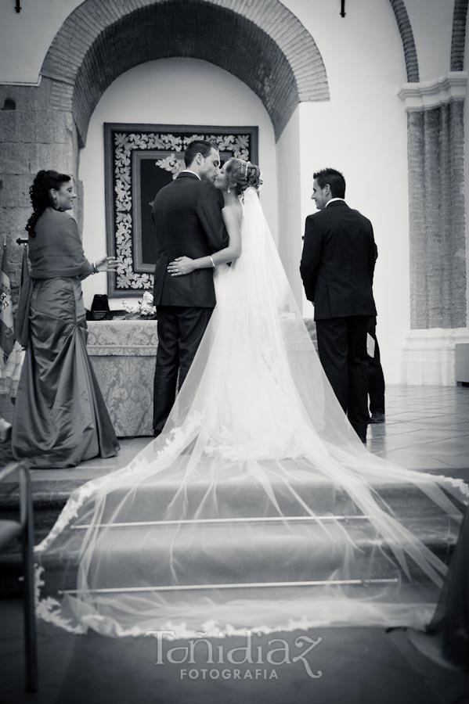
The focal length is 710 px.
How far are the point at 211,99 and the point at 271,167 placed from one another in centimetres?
128

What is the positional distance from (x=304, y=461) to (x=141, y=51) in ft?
25.9

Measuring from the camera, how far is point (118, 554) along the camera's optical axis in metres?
2.70

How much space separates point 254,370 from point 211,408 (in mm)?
306

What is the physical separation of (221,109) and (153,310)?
539 centimetres

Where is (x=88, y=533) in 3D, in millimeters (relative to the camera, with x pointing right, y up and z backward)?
(-557, -693, -2725)

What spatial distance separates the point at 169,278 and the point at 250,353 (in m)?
0.63

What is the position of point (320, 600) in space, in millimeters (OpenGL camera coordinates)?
(302, -871, -2498)

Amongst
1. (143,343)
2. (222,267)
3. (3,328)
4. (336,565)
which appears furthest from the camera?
(3,328)

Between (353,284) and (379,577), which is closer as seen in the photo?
(379,577)

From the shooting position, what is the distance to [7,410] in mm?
5953

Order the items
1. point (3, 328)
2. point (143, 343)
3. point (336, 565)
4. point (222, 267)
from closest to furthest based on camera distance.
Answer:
point (336, 565) → point (222, 267) → point (143, 343) → point (3, 328)

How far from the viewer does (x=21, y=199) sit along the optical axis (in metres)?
8.20

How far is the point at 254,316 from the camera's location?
381cm

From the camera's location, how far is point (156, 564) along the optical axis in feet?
8.87

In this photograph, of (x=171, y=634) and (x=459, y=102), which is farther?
(x=459, y=102)

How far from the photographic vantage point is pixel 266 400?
3691mm

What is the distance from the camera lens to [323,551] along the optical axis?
2.73 m

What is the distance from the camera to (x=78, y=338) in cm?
386

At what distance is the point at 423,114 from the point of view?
29.5 ft

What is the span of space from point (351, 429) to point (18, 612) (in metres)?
1.85

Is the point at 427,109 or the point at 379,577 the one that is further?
the point at 427,109

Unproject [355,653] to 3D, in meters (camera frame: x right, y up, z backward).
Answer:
(0.36, -0.90, -2.13)
